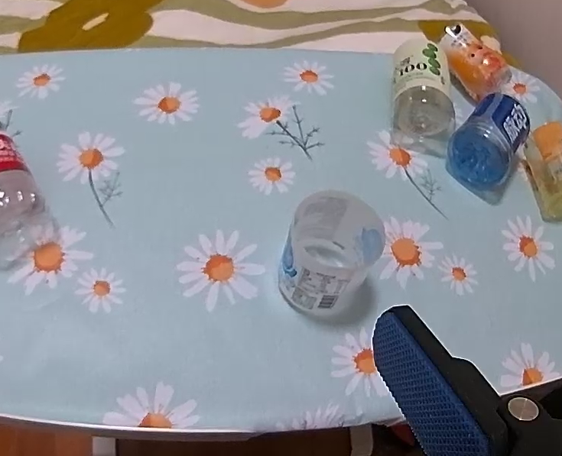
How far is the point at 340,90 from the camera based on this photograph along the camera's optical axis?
485 millimetres

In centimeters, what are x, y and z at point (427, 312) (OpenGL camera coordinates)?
(11.8, -6.8, -36.3)

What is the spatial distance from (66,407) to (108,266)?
11.4 cm

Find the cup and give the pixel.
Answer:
[327,253]

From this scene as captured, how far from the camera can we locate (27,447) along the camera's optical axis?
86.6 centimetres

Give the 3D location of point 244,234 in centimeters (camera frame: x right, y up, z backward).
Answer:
(-2.9, -0.5, -37.7)

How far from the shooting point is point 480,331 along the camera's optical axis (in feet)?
1.180

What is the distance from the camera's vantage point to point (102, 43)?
73.5 centimetres

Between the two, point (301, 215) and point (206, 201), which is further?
point (206, 201)

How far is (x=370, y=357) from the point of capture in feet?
1.106

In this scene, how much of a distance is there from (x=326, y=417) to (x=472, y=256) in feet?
0.632

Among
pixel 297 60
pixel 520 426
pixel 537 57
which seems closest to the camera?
pixel 520 426

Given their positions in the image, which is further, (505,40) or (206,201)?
(505,40)

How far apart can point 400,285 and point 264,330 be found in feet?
0.381

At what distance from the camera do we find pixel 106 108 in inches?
16.82

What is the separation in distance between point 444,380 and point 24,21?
0.981 m

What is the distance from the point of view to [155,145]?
413 mm

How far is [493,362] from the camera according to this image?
34.5 cm
